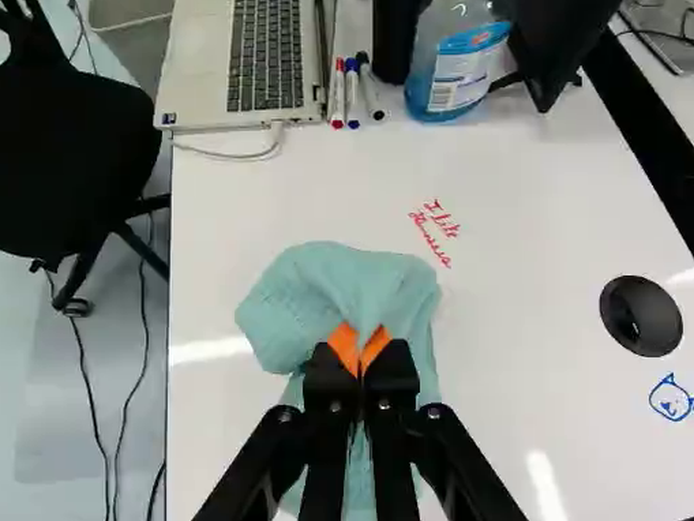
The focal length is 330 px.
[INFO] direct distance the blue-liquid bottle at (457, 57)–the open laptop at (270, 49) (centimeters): 28.2
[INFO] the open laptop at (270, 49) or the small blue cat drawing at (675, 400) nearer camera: small blue cat drawing
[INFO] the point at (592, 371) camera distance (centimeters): 31.6
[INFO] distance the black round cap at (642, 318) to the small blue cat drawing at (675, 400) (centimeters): 8.4
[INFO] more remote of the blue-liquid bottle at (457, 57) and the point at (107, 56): point at (107, 56)
